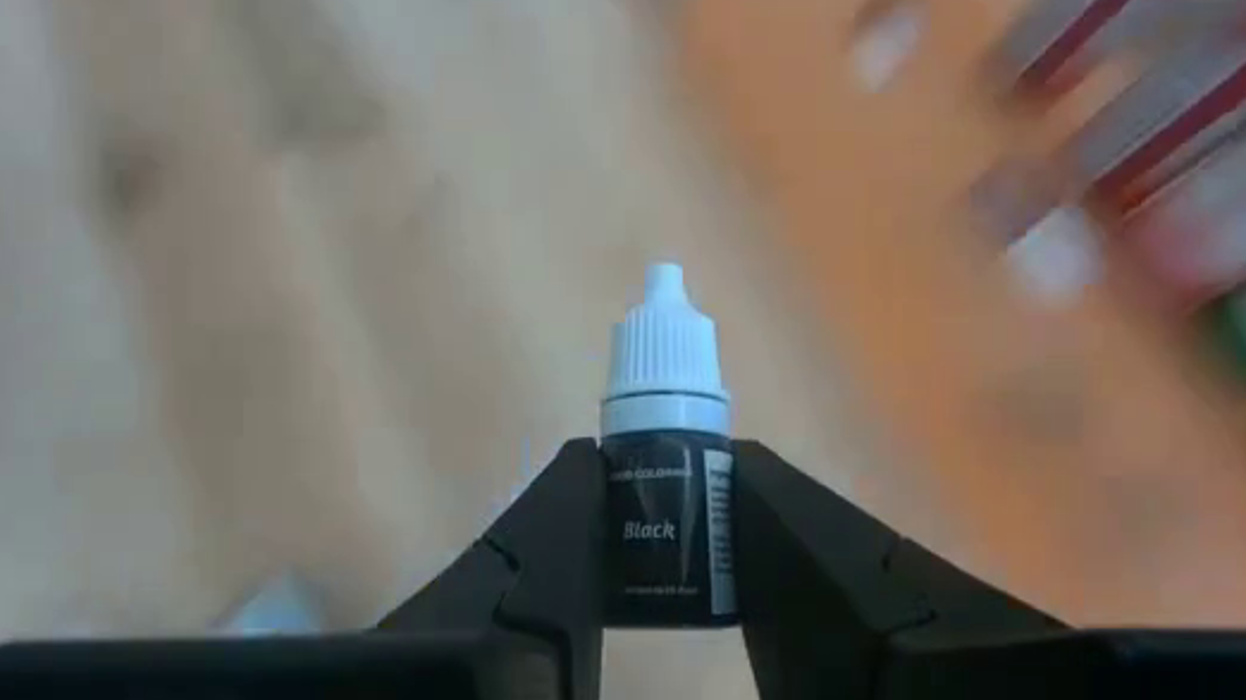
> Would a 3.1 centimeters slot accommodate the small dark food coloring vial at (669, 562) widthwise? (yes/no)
yes
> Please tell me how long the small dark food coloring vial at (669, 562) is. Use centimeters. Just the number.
4.9
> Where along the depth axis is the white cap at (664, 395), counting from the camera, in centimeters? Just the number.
9.9
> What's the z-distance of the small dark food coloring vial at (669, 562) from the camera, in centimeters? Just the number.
9.1
